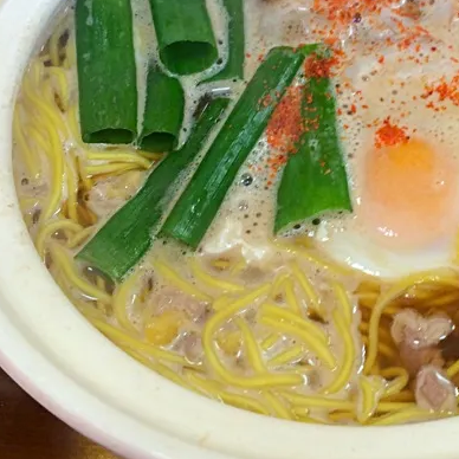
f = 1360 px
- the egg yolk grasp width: 2.9cm
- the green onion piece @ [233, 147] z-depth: 36.5cm
